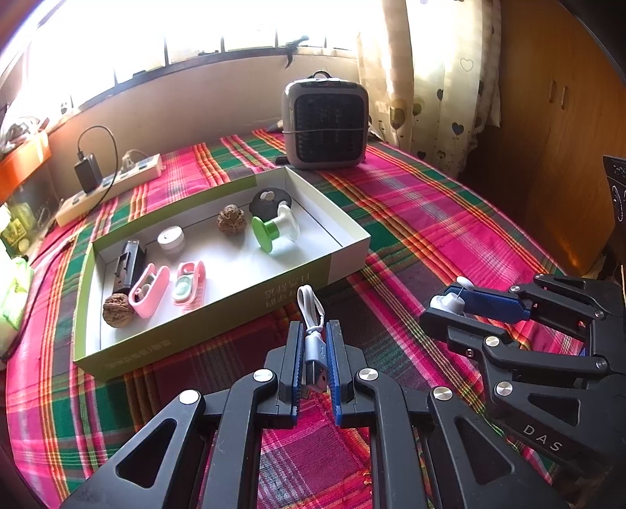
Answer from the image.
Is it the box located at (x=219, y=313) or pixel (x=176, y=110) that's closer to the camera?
box located at (x=219, y=313)
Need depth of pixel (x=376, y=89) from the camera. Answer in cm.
45.0
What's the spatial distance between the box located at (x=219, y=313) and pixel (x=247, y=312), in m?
0.020
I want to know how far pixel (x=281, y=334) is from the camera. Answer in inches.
6.3
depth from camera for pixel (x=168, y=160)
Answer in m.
0.401
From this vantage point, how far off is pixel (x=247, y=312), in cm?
15.3
